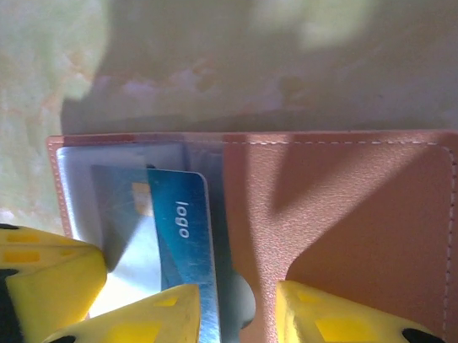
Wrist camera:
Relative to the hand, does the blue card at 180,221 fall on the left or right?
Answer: Left
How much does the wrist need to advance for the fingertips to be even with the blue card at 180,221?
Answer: 17 millimeters
